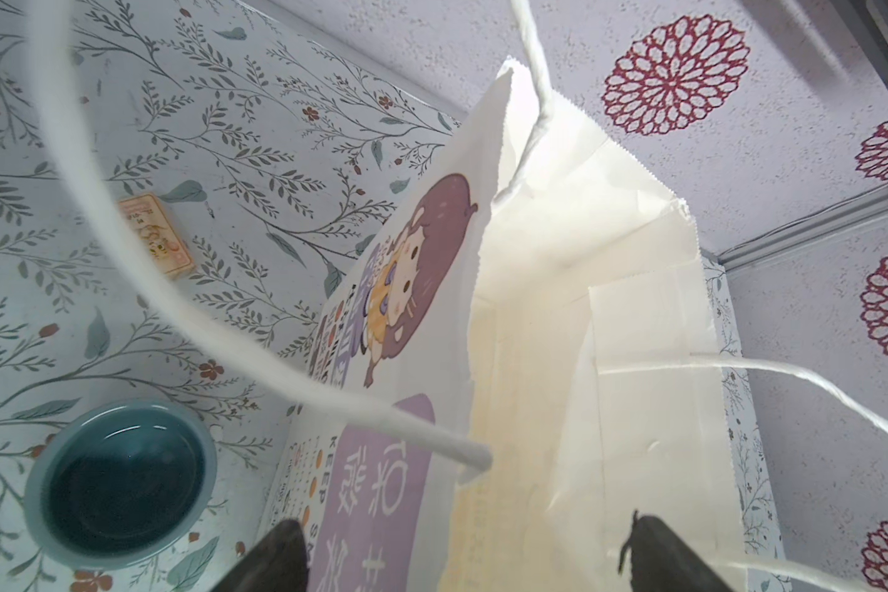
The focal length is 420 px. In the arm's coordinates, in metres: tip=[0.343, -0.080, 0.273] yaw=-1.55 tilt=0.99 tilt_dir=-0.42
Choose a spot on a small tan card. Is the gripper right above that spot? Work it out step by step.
Small tan card: at (144, 209)
Spot straight below the gripper: (269, 507)
Offset right in the image ≈ -0.115 m
Offset up in the image ≈ 0.184 m
Image right, in the arm's axes = (cos(yaw), sin(yaw)) = (cos(-1.55), sin(-1.55)) = (0.021, -1.000)
Image up, in the arm's axes = (-sin(yaw), cos(yaw)) = (1.000, 0.021)
Move = offset right * image right + offset up * image up = -0.115 * (0.021, -1.000) + 0.184 * (1.000, 0.021) = (0.182, 0.119) m
Goal = tip + move = (0.343, -0.080) + (0.182, 0.119) = (0.525, 0.039) m
Length of the move = sqrt(0.182^2 + 0.119^2) = 0.217 m
Lined up (within 0.02 m)? 0.217 >= 0.02, so no
